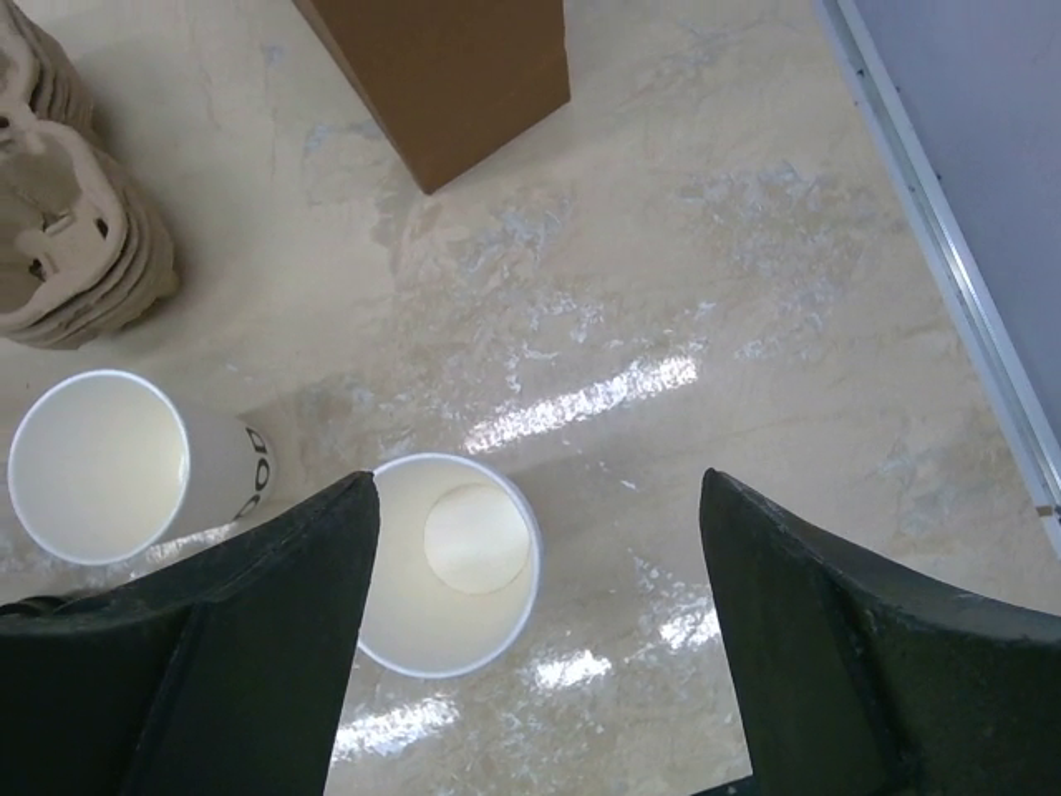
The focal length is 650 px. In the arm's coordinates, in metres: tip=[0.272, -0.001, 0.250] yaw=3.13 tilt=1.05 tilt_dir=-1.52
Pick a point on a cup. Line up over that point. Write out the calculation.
Cup: pixel (120, 465)
Spot straight below the gripper: (585, 508)
Error right in the image ≈ -0.245 m
Error up in the image ≈ 0.021 m
Image right, in the arm's axes = (cos(yaw), sin(yaw)) = (cos(3.13), sin(3.13)) = (-1.000, 0.012)
Image up, in the arm's axes = (-sin(yaw), cos(yaw)) = (-0.012, -1.000)
Move = error right × image right + error up × image up = -0.245 × (-1.000, 0.012) + 0.021 × (-0.012, -1.000) = (0.245, -0.024) m
Target = tip + move = (0.272, -0.001) + (0.245, -0.024) = (0.517, -0.025) m
Length of the move = √(0.245² + (-0.024)²) = 0.246 m
Lined up before the move (within 0.02 m)? 0.246 ≥ 0.02, so no
